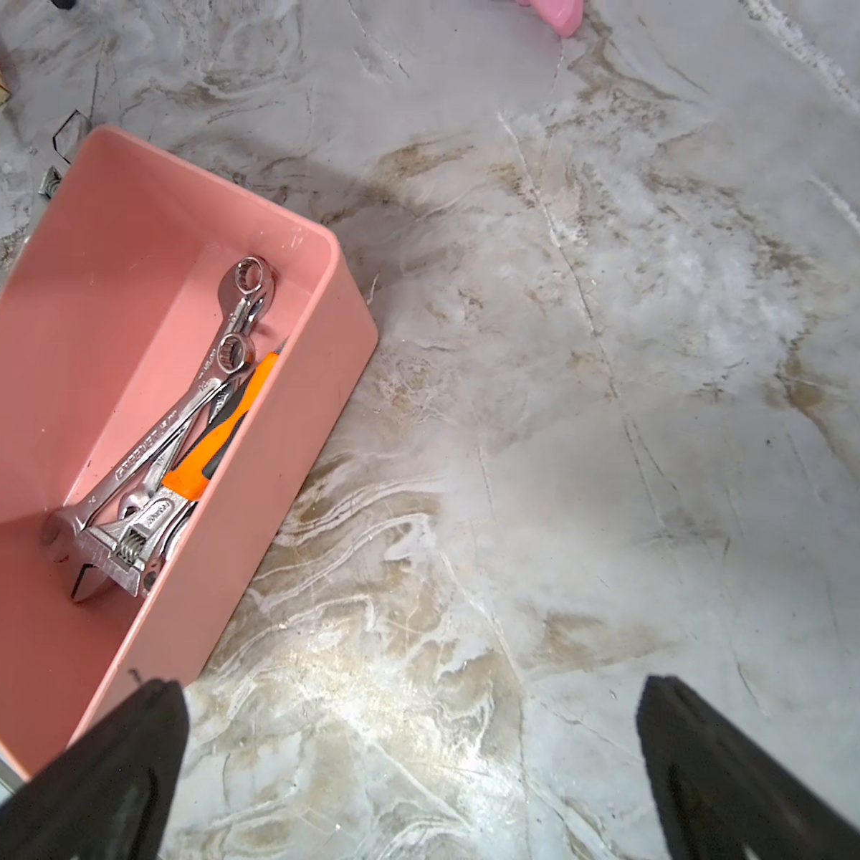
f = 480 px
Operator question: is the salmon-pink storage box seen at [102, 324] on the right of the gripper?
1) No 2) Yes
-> 1
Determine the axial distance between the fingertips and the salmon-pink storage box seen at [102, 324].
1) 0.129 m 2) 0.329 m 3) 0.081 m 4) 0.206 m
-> 4
